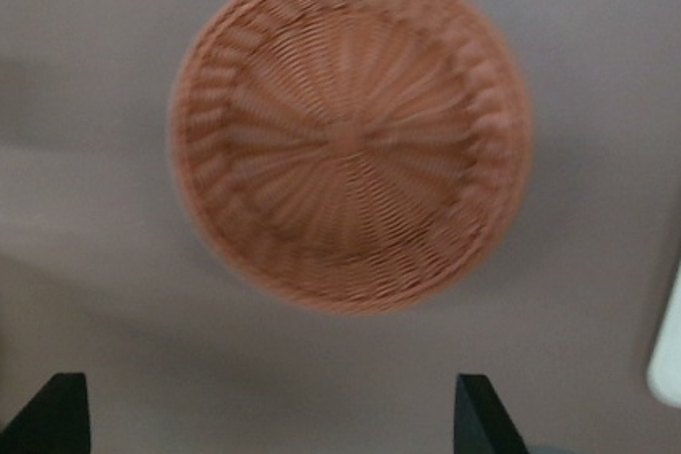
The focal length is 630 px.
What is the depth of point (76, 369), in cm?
65.4
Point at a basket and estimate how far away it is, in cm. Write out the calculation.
Pixel: (351, 134)
Endpoints: (214, 17), (487, 251)
Size in the image = √((487 − 214)² + (251 − 17)²) = 360 px
Physical size ≈ 29.1 cm
Distance from the camera = focal length × physical size / size in the image = 630 × 29.1 / 360 = 50.9 cm
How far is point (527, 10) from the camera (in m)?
0.512
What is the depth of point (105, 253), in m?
0.618
